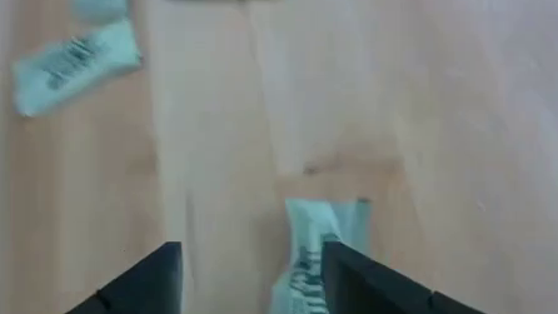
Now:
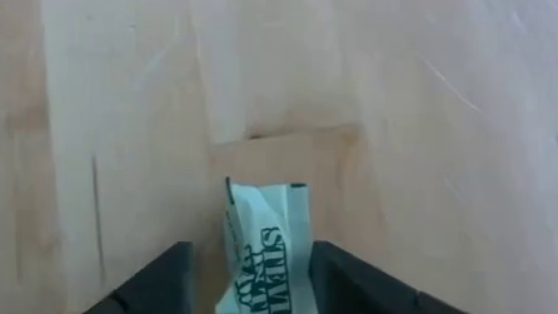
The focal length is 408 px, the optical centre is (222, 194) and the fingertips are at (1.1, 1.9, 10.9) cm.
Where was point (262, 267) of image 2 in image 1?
[318, 262]
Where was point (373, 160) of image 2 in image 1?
[411, 186]
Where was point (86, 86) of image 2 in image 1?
[186, 138]
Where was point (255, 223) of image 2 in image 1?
[314, 230]
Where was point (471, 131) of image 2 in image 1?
[497, 161]
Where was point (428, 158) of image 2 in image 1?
[460, 182]
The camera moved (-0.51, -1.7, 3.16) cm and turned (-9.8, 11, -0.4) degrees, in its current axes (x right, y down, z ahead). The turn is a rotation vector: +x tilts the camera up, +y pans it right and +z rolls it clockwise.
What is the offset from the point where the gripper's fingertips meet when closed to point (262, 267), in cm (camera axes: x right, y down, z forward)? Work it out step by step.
In image 1: (318, 262)
Lens distortion: small
Corrected for the turn = (318, 262) rotated by (9.8, -11, 0.4) degrees = (237, 191)
Disparity in y = 191 − 267 = -76 px
Pixels from centre = 191 − 194 = -3 px
Depth = (focal length × move down − pixels from centre × move ahead) ÷ disparity = (408 × (-1.7) − (-3) × 3.16) ÷ (-76) = (-693.6 − (-9.48)) ÷ (-76) = -684.12 ÷ (-76) = 9.0 cm
Right of the camera = (x − centre x) × depth ÷ focal length = (262 − 222) × 9.0 ÷ 408 = 0.9 cm
Down from the camera = (y − centre y) × depth ÷ focal length = (267 − 194) × 9.0 ÷ 408 = 1.6 cm
From the fingertips = (right, down, depth) − fingertips = (0.9, 1.6, 9.0) − (1.1, 1.9, 10.9) = (-0.2, -0.3, -1.9) cm
Between the fingers? yes
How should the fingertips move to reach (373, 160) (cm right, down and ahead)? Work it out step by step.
In image 1: (411, 186)
Lens distortion: small
Corrected for the turn = (411, 186) rotated by (9.8, -11, 0.4) degrees = (325, 119)
Disparity in x = 325 − 373 = -48 px
Pixels from centre = 325 − 222 = 103 px
Depth = (focal length × move right − pixels from centre × move ahead) ÷ disparity = (408 × (-0.51) − 103 × 3.16) ÷ (-48) = (-208.08 − 325.48) ÷ (-48) = -533.56 ÷ (-48) = 11.1 cm
Right of the camera = (x − centre x) × depth ÷ focal length = (373 − 222) × 11.1 ÷ 408 = 4.1 cm
Down from the camera = (y − centre y) × depth ÷ focal length = (160 − 194) × 11.1 ÷ 408 = -0.9 cm
From the fingertips = (right, down, depth) − fingertips = (4.1, -0.9, 11.1) − (1.1, 1.9, 10.9) = (3.0, -2.8, 0.2) cm
Between the fingers? no
